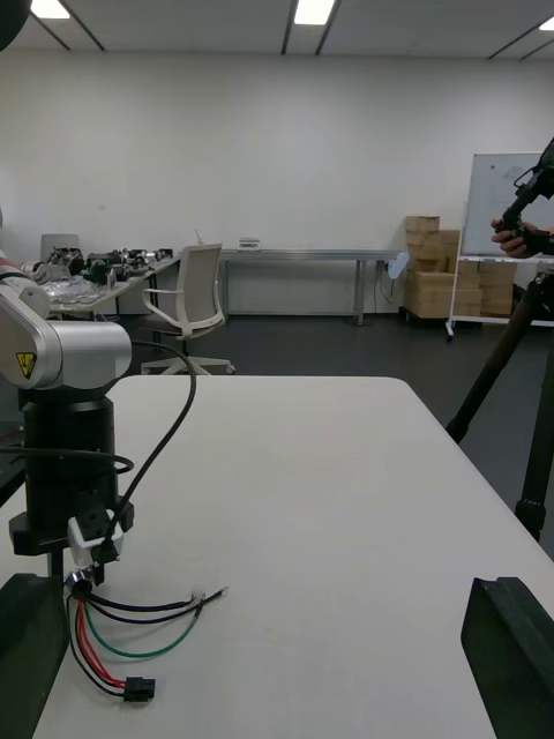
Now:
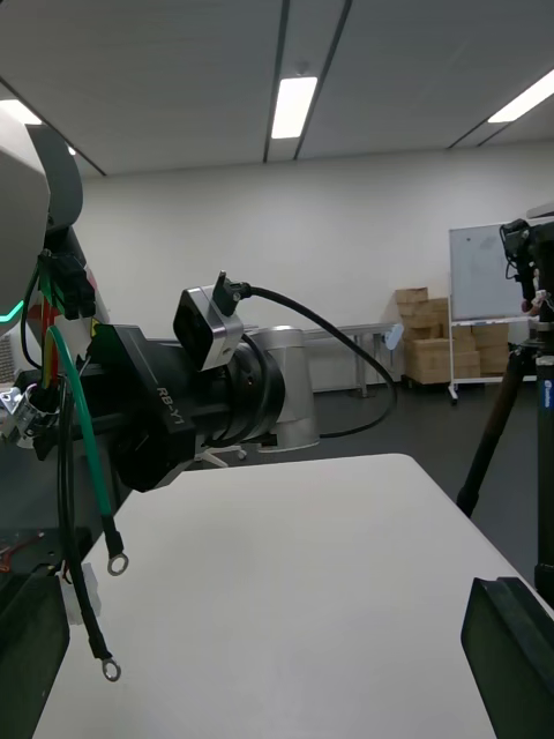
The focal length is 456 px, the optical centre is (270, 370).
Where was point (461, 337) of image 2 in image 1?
[466, 273]
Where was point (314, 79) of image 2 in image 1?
out of view
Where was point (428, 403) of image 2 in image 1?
[423, 337]
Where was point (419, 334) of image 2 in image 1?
[424, 265]
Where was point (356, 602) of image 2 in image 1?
[335, 520]
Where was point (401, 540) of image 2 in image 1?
[388, 463]
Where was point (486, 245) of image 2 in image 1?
[510, 175]
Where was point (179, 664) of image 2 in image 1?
[141, 566]
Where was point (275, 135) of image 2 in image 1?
[298, 20]
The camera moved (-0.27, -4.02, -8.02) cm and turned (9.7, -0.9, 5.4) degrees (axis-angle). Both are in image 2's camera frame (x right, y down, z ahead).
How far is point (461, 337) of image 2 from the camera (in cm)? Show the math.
In image 1: (466, 273)
Lens distortion: small
Without the rotation = (466, 273) rotated by (-9.7, 0.9, -5.4) degrees = (463, 333)
Parallax in y = 333 - 337 = -4 px, too small to triangulate
Depth ≈ 485.1 cm
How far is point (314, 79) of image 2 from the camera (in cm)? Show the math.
In image 1: out of view, so can't triangulate
Depth ≈ 340.4 cm
